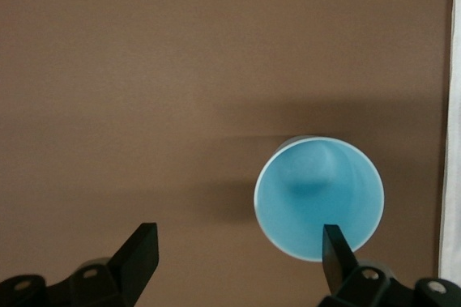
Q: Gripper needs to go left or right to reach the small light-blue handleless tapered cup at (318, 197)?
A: Right.
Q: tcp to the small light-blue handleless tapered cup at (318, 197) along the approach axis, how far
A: Approximately 9.8 cm.
